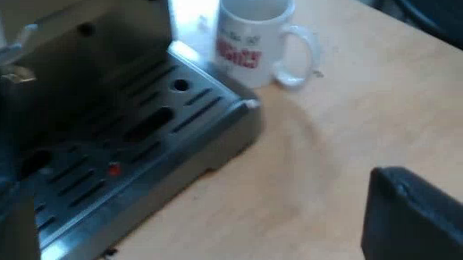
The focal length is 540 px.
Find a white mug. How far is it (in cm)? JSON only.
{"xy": [255, 27], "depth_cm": 54.3}
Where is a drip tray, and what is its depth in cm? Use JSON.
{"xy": [170, 121], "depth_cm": 48.9}
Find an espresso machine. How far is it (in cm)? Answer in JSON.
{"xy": [40, 71], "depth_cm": 45.8}
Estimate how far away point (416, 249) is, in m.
0.10
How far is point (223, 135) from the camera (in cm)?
49.1
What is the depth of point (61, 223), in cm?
41.1
